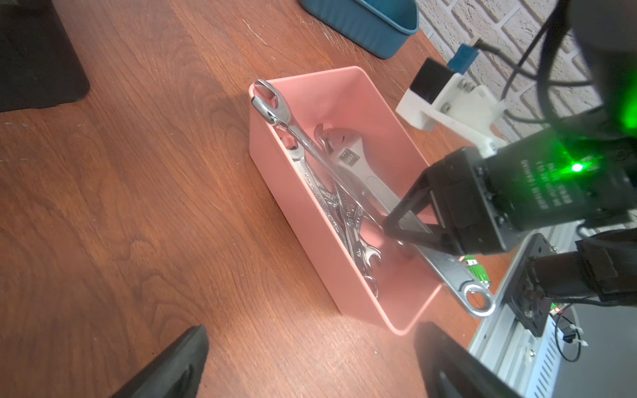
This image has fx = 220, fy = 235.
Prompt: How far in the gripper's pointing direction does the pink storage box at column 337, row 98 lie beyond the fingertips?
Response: Something like 10.1 inches.

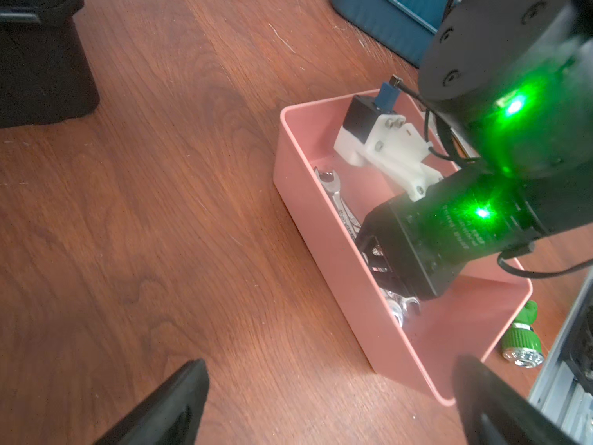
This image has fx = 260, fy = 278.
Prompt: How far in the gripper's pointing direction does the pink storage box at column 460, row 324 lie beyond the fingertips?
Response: Something like 4.6 inches.

